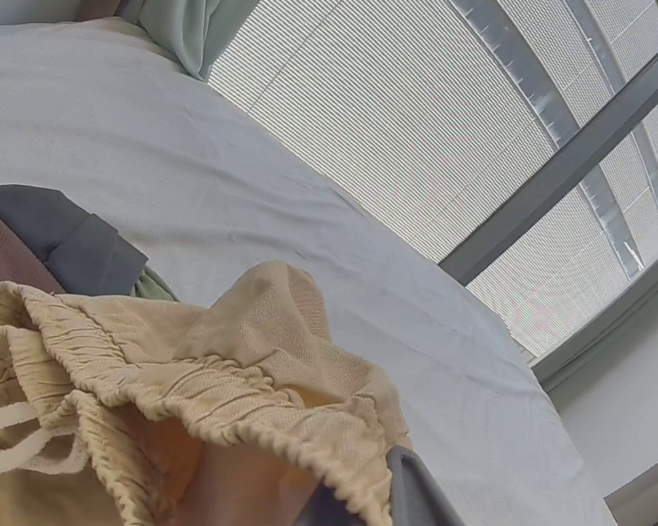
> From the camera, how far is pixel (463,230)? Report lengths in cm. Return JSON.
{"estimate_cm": 152.1}
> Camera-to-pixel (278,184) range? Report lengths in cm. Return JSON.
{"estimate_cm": 79.7}
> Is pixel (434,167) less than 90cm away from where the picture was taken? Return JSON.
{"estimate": false}
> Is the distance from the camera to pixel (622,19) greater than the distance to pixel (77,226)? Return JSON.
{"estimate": true}
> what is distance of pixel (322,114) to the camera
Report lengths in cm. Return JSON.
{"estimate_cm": 115.4}
